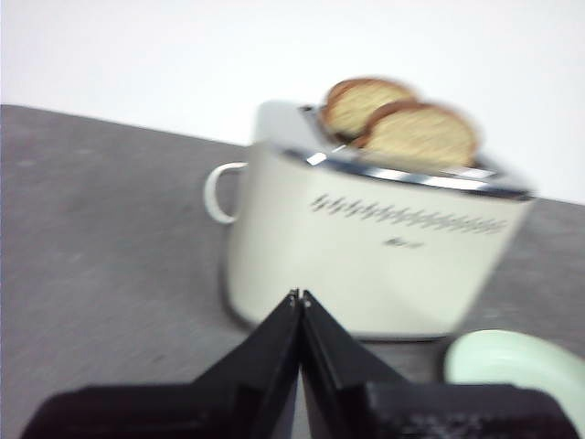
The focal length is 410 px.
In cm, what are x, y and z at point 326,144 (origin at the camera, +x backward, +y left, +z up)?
(-32.2, -2.1, 5.8)

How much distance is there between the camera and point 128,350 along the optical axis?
1.113 feet

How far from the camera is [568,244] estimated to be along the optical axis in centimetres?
75.0

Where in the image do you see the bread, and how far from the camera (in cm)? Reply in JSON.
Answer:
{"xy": [419, 138], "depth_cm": 33.4}

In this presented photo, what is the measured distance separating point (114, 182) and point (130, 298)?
24.2 cm

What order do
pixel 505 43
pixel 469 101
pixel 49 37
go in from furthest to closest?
pixel 469 101, pixel 505 43, pixel 49 37

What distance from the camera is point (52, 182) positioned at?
1.755 ft

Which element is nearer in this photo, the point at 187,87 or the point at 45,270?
the point at 45,270

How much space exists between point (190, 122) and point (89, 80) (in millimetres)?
177

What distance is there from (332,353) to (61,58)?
30.48 inches

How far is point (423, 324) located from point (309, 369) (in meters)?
0.330

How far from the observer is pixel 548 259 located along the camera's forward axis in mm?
674

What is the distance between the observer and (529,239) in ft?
2.395

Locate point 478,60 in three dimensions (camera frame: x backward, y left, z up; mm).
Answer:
(-793, -340, 303)

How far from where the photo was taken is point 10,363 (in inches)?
12.01

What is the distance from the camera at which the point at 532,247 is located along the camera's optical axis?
2.295 feet

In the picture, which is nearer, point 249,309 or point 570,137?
point 249,309

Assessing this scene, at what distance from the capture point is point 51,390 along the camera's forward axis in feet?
0.965
